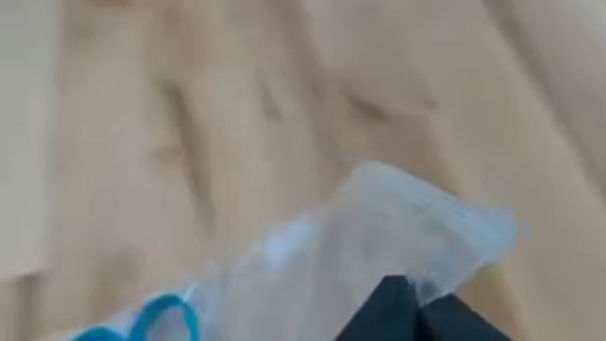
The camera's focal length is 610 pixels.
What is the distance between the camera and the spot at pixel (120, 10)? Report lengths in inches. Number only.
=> 14.0
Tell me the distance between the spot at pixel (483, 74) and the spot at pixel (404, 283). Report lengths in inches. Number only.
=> 7.7
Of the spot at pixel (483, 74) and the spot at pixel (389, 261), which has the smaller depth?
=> spot at pixel (389, 261)
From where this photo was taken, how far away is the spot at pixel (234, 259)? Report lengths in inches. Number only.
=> 9.4
